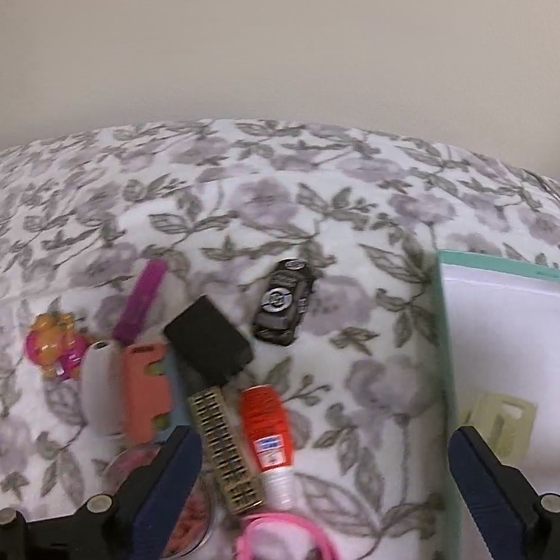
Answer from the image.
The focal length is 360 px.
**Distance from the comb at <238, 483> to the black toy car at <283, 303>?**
11.8 centimeters

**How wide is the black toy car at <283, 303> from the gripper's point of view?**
3.3 centimeters

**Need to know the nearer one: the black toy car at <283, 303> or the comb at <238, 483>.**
the comb

